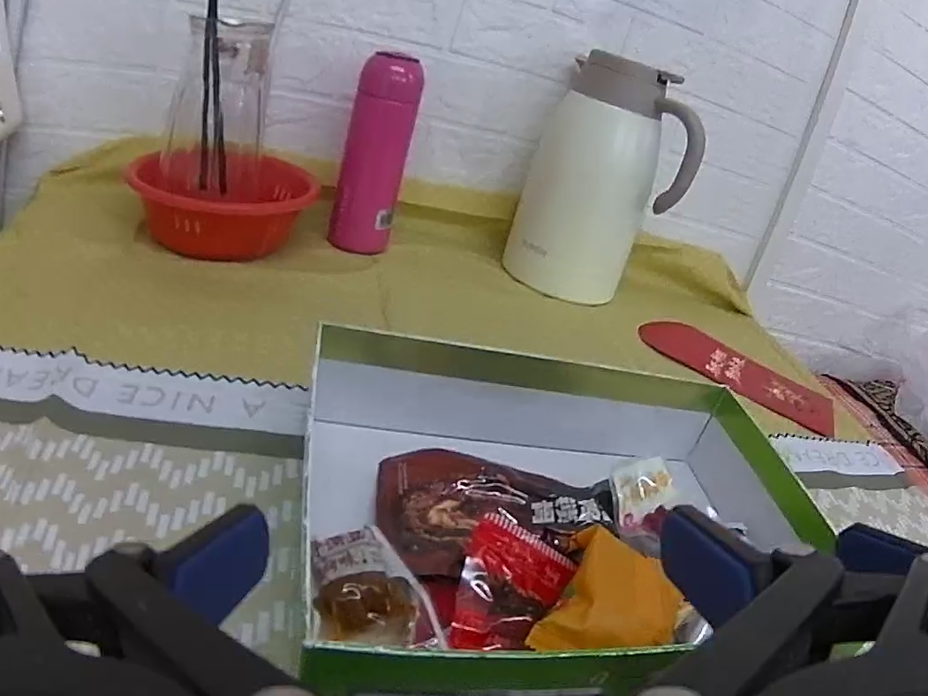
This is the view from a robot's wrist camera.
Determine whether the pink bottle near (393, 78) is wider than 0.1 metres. no
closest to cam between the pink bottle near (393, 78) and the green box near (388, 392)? In this photo, of the pink bottle near (393, 78) and the green box near (388, 392), the one closer to the camera is the green box.
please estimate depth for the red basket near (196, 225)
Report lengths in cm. The z-distance from the camera to the red basket near (196, 225) is 51.2 centimetres.
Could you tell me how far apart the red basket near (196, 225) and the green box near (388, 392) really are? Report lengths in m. In the real scene, the red basket near (196, 225) and the green box near (388, 392) are separated by 0.256 metres, point to point.
